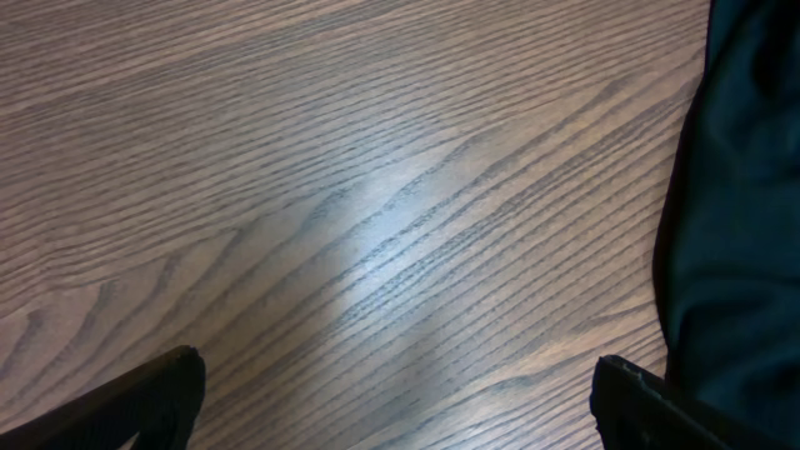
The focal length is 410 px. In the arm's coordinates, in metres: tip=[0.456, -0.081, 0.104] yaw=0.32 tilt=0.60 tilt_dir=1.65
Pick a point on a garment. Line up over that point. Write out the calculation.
Garment: pixel (726, 261)
Where the gripper would land: (363, 321)
Gap right in the image: about 0.209 m
Gap up in the image: about 0.032 m
Image right, in the arm's axes = (cos(yaw), sin(yaw)) = (cos(0.32), sin(0.32)) = (0.949, 0.315)
Image up, in the arm's axes = (-sin(yaw), cos(yaw)) = (-0.315, 0.949)
Move = gap right * image right + gap up * image up = 0.209 * (0.949, 0.315) + 0.032 * (-0.315, 0.949) = (0.188, 0.096) m
New position = tip + move = (0.456, -0.081) + (0.188, 0.096) = (0.644, 0.015) m
Length of the move = sqrt(0.188^2 + 0.096^2) = 0.211 m
Already lined up (within 0.02 m)? 0.211 >= 0.02, so no
